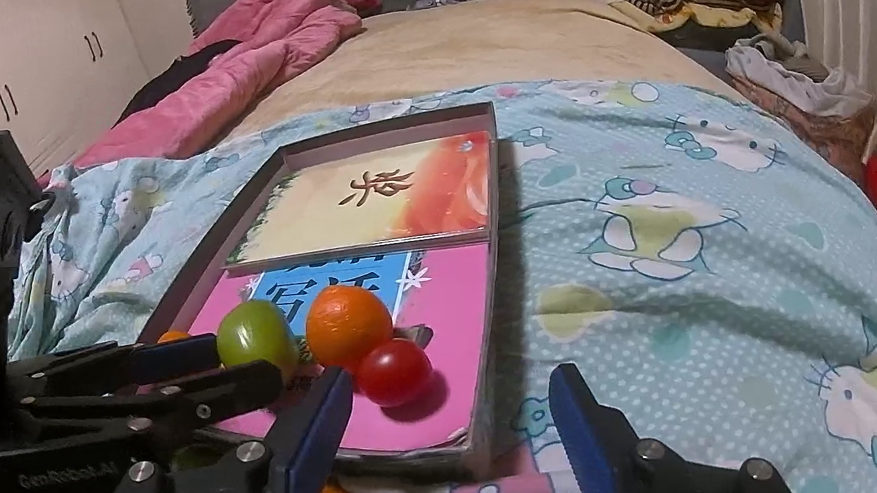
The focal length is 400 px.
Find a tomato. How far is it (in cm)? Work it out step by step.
Pixel: (392, 371)
Edges: (367, 398), (424, 349)
Span in pixels = sqrt((424 - 367)^2 + (398 - 349)^2) = 75 px
Physical span ≈ 3.1 cm
Distance = focal length * physical span / span in pixels = 400 * 3.1 / 75 = 16.5 cm
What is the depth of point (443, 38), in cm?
78.6
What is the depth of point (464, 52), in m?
0.638
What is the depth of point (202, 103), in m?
0.580
